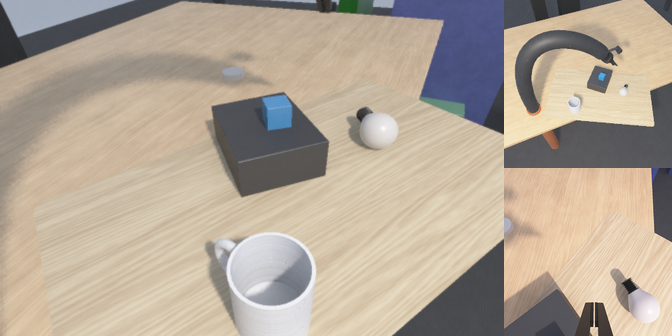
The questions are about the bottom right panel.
### Identify whichever of the spot at pixel (548,277) and the spot at pixel (512,202) lies farther from the camera.
The spot at pixel (512,202).

### Less than 110mm between the lens and the bulb at (641,303)? (Y/N)
N.

### Judging by depth only, is the spot at pixel (618,209) nearer to the viewer than the spot at pixel (667,252)? (Y/N)
N.

### Which one is more distant from the lens: the spot at pixel (524,283) or the spot at pixel (641,168)?
The spot at pixel (641,168).

